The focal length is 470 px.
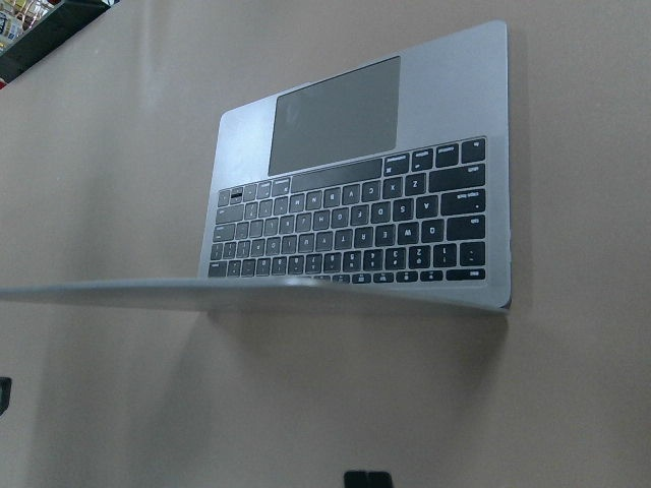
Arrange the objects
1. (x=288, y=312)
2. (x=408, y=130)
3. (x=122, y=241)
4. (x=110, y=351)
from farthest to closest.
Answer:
(x=122, y=241) → (x=110, y=351) → (x=288, y=312) → (x=408, y=130)

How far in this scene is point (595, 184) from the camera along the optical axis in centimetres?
28.6

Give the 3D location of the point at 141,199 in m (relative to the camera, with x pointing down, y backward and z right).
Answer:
(-0.053, -0.587, -0.231)

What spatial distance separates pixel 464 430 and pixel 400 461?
0.168 feet

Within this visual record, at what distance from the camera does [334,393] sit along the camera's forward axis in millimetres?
361

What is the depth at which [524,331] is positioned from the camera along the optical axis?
0.955ft

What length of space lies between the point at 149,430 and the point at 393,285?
31.1cm

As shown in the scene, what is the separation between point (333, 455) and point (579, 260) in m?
0.22

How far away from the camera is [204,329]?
464 mm

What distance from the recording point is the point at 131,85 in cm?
67.2

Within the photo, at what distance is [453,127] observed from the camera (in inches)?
13.51

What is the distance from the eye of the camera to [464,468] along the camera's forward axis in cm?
29.4

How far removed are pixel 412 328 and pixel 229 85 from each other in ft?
1.17

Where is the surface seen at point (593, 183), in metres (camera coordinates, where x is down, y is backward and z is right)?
(-0.036, -0.287, 0.163)

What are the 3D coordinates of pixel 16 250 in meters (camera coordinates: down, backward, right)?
(0.013, -0.777, -0.513)

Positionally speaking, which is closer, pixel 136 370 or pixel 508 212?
pixel 508 212

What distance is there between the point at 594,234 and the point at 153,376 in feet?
1.41

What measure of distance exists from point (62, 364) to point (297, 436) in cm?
39.6

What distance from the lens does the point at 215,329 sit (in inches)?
17.91

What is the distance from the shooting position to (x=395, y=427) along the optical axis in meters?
0.33

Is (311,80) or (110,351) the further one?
(110,351)

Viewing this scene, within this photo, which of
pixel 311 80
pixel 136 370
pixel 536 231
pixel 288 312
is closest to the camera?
pixel 536 231

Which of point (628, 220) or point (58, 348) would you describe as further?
point (58, 348)
